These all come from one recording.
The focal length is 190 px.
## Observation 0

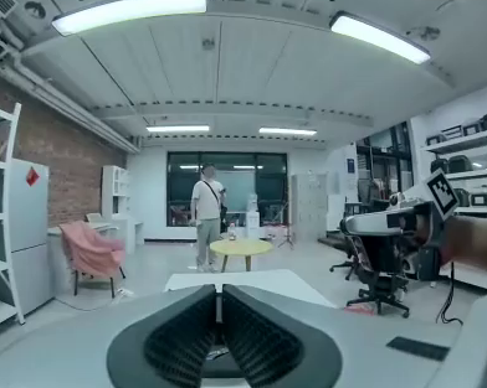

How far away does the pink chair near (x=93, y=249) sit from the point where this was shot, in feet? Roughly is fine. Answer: 6 ft.
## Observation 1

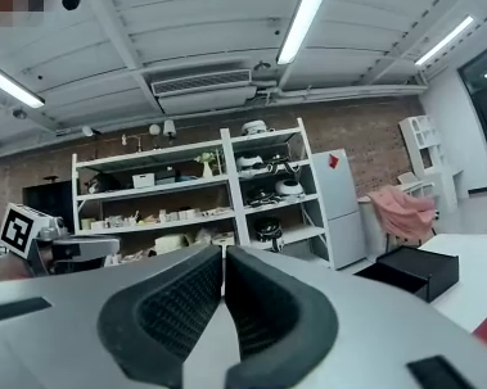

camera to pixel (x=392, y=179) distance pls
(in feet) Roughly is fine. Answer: 11 ft.
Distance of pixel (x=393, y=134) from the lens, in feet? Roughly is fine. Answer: 11 ft.
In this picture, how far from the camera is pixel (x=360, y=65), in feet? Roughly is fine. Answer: 9 ft.
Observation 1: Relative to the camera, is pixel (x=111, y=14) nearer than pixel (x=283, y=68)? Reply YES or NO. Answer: YES.
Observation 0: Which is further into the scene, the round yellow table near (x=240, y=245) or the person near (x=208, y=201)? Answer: The person.
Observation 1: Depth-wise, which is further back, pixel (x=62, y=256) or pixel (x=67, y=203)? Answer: Pixel (x=67, y=203).
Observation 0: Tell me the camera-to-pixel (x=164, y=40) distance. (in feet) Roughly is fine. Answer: 5 ft.
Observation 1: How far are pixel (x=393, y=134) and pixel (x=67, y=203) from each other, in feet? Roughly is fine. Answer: 20 ft.
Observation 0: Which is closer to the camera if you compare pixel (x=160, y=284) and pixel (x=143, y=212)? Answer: Pixel (x=160, y=284).
